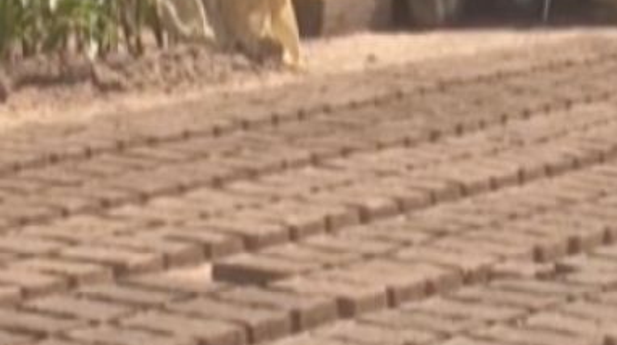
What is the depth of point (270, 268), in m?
6.227
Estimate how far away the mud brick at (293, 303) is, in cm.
575.8
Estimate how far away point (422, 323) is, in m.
5.723
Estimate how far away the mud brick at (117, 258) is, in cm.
630.1
